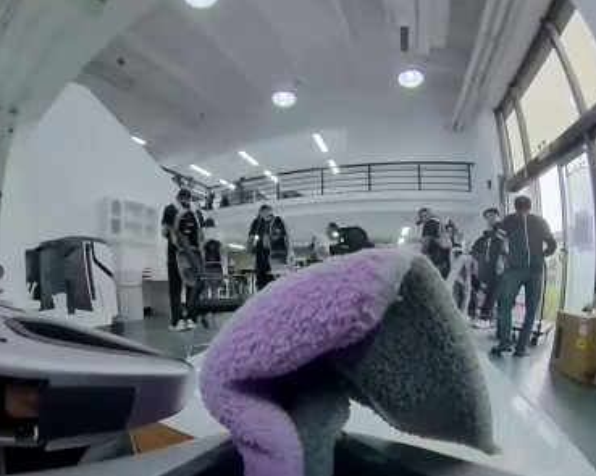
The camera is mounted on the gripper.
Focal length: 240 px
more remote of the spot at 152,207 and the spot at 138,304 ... the spot at 152,207
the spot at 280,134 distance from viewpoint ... 20.9 feet
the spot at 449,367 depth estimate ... 0.2 feet
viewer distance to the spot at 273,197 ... 22.3 feet
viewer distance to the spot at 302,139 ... 21.1 feet
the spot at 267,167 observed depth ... 22.1 feet
